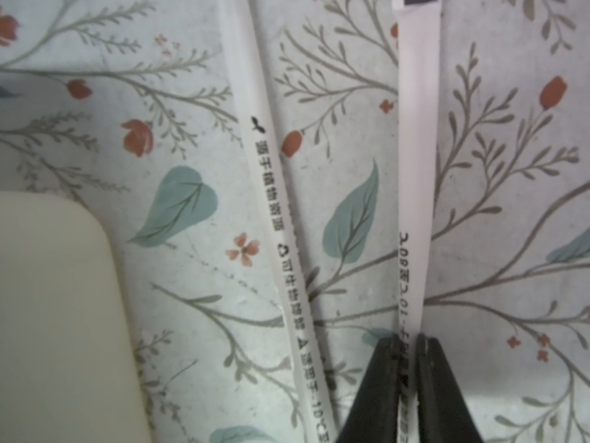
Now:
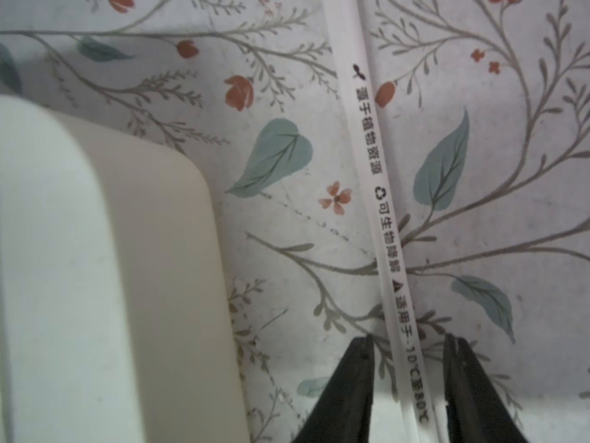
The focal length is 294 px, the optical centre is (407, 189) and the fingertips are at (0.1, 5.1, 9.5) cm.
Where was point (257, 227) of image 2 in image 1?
[162, 278]
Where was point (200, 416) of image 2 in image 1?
out of view
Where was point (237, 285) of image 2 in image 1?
[143, 336]
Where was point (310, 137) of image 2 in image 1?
[214, 186]
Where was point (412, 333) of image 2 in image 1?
[318, 389]
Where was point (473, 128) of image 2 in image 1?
[382, 181]
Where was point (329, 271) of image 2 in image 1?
[239, 322]
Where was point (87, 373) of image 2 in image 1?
out of view
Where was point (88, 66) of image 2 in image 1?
out of view
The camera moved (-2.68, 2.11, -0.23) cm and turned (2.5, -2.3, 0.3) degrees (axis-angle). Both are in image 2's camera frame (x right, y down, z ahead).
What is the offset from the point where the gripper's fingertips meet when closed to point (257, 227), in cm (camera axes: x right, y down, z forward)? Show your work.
Match in image 1: (162, 278)
Lens distortion: small
With the camera's turn undone = (162, 278) rotated by (-2.5, 2.3, -0.3) degrees = (179, 290)
Shift in x = 179 - 257 = -78 px
Pixels from centre = 179 - 407 = -228 px
Depth = (focal length * move right - pixels from centre * move ahead) / shift = (294 * (-2.68) - (-228) * (-0.23)) / (-78) = (-787.92 - 52.44) / (-78) = -840.36 / (-78) = 10.8 cm
Right of the camera = (x - centre x) * depth / focal length = (257 - 407) * 10.8 / 294 = -5.5 cm
Down from the camera = (y - centre y) * depth / focal length = (227 - 189) * 10.8 / 294 = 1.4 cm
Offset = (right, down, depth) - fingertips = (-5.5, 1.4, 10.8) - (0.1, 5.1, 9.5) = (-5.6, -3.7, 1.3) cm
Is that point where the fingertips would close? no
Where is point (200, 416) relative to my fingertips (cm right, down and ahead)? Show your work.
Match in image 1: out of view, so can't triangulate
Estimated depth ≈ 8.3 cm
Right of the camera ≈ -5.9 cm
Down from the camera ≈ 6.1 cm
Offset = (right, down, depth) - fingertips = (-5.9, 6.1, 8.3) - (0.1, 5.1, 9.5) = (-6.0, 1.0, -1.2) cm
Is that point where the fingertips would close? no
